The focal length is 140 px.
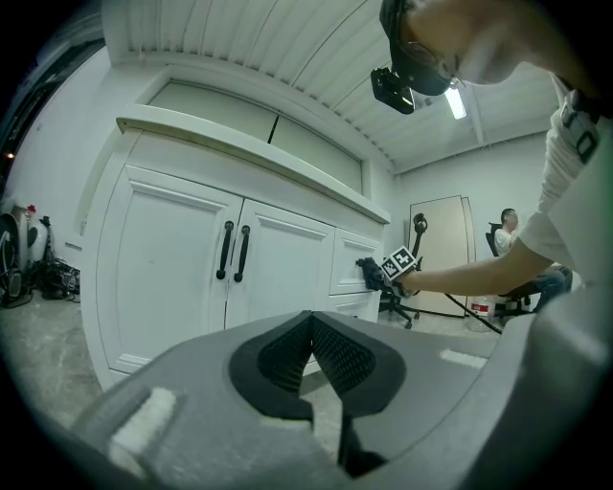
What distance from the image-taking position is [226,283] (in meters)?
0.27

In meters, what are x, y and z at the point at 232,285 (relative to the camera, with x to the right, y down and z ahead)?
(-0.159, 0.095, 0.277)

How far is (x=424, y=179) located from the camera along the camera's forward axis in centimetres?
225.3

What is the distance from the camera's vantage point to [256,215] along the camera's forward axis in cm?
31.9

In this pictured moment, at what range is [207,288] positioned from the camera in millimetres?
248

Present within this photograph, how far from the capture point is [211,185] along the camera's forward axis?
26.1 cm

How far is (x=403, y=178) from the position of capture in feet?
8.68

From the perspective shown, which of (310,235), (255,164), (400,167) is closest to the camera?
(255,164)

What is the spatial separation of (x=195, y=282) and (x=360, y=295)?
530 millimetres

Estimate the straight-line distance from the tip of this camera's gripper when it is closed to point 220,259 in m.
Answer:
0.23

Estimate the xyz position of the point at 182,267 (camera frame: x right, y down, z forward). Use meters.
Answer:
(-0.242, 0.052, 0.225)

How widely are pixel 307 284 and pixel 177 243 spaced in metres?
0.32

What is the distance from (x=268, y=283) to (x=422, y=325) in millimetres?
1560

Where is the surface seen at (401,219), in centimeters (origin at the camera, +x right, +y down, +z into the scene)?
(187.5, -42.2, 258.1)

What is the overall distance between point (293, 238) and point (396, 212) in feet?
9.79

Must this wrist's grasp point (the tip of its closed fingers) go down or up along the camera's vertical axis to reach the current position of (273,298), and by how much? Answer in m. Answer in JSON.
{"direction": "down", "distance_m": 0.086}

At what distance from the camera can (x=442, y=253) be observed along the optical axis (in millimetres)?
1706

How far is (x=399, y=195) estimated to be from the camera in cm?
266.3

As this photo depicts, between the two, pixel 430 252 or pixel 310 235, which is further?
pixel 430 252

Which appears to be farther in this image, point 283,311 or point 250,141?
point 283,311

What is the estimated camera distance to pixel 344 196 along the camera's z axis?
45.3 cm

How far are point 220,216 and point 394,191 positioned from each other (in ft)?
10.88

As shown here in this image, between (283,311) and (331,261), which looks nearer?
(283,311)

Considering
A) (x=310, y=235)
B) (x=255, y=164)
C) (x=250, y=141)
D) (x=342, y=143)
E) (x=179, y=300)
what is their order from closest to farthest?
(x=179, y=300), (x=250, y=141), (x=255, y=164), (x=310, y=235), (x=342, y=143)

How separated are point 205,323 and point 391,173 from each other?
11.953 ft

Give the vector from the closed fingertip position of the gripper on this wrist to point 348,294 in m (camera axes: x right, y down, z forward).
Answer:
(0.135, 0.138, 0.377)

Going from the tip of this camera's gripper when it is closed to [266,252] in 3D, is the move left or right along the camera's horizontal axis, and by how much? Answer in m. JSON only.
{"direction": "left", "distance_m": 0.105}
